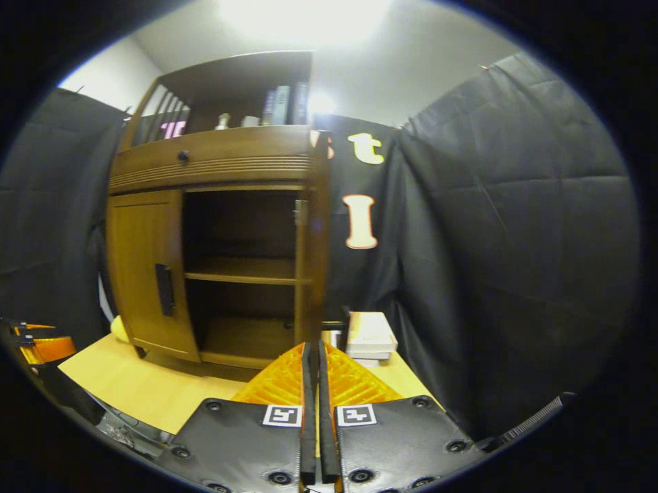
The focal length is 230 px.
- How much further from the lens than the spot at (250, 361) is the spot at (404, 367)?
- 12.1 centimetres.
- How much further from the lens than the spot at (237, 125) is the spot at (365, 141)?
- 48.1 centimetres.
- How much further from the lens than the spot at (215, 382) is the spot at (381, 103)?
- 74.1 centimetres.
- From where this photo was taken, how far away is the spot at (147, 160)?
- 36.9 centimetres.
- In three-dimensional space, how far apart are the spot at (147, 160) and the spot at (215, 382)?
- 74.6 centimetres.
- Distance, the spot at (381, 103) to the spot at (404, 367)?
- 173.6 centimetres.
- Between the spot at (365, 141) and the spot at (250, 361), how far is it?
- 138.2 centimetres.
